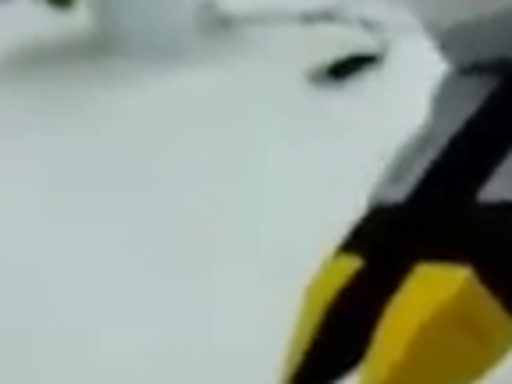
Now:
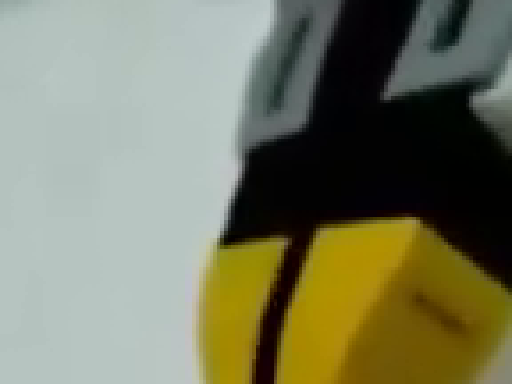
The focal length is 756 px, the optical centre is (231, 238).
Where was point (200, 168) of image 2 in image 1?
[293, 262]
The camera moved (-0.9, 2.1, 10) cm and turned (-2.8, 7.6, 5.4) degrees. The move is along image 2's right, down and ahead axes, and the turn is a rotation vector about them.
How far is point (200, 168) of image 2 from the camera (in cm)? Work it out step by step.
Same point in image 1: (293, 262)
Lens distortion: small
Without the rotation = (293, 262) rotated by (2.8, -7.6, -5.4) degrees = (193, 224)
Parallax in y = 224 - 168 = 56 px
Pixels from centre = 224 - 238 = -14 px
Depth = (focal length * move down - pixels from centre * move ahead) / parallax = (756 * 2.1 - (-14) * 10) / 56 = (1587.6 - (-140)) / 56 = 1727.6 / 56 = 30.8 cm
